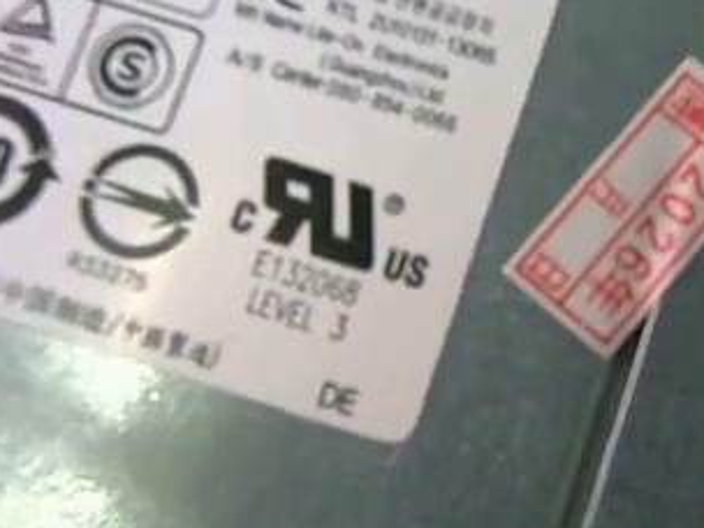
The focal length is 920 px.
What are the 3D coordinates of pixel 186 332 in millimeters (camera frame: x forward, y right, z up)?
(47, -8, -3)

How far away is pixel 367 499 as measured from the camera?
44 mm

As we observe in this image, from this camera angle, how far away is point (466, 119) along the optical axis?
0.047 m

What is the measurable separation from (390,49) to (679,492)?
0.088 feet

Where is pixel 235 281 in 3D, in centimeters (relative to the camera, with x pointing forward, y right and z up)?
(4.7, -0.6, -0.1)

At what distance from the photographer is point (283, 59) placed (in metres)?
0.049

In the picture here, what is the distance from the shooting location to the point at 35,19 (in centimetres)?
5.1

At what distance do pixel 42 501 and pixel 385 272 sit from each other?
20 mm

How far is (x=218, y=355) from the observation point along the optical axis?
1.84 inches

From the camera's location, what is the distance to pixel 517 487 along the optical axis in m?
0.043

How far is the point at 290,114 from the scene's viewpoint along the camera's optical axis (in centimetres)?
4.9

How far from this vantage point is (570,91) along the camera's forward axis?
0.047 metres

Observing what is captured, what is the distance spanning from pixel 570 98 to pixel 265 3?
0.017 metres

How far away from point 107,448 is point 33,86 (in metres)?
0.019

